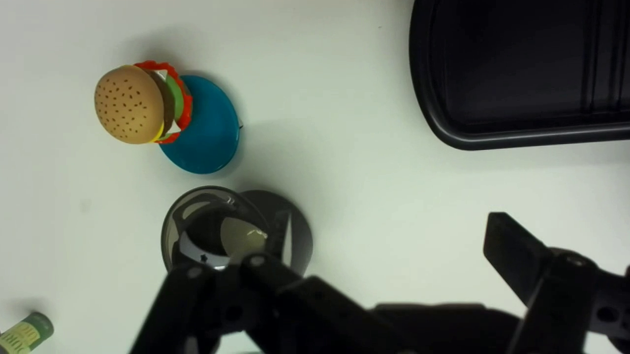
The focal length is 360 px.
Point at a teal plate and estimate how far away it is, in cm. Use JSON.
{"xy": [206, 130], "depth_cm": 35.9}
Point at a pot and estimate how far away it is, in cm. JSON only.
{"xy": [299, 236], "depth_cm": 36.0}
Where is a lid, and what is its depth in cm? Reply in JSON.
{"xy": [197, 217], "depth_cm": 29.8}
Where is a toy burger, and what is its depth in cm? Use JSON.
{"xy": [130, 105], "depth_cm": 29.7}
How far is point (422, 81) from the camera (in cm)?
28.2
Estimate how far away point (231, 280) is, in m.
0.11
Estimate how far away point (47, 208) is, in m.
0.45
